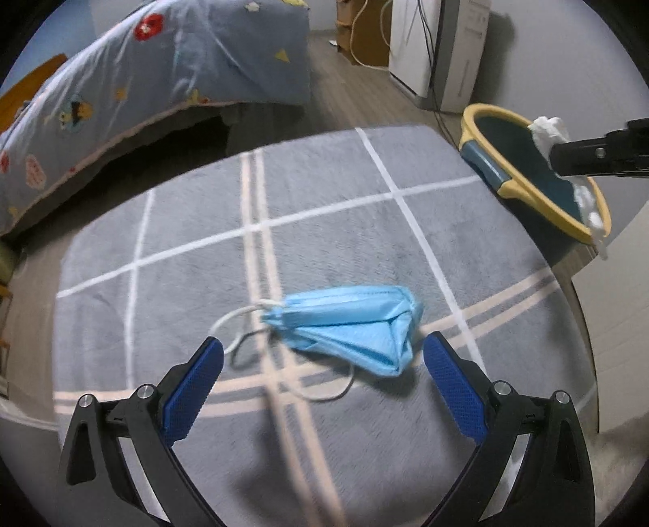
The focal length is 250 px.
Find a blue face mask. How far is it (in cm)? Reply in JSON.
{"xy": [364, 326], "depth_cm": 13.1}
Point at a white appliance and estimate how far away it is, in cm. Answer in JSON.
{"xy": [445, 94], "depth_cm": 69.4}
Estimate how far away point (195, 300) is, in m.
0.168
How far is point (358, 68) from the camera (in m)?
1.040
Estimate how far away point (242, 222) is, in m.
0.200
